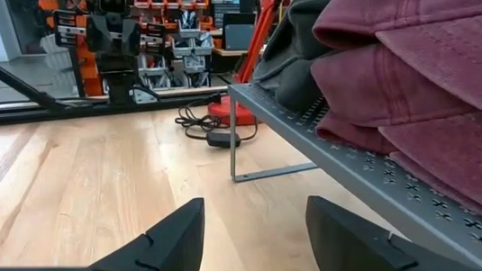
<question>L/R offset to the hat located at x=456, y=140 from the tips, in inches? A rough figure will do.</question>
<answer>The left/right gap between the gripper fingers and the hat located at x=456, y=140 measures 4in to the right.</answer>
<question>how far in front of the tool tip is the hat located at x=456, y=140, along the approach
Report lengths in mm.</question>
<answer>The along-axis distance from the fingertips to the hat located at x=456, y=140 works out to 34mm.</answer>
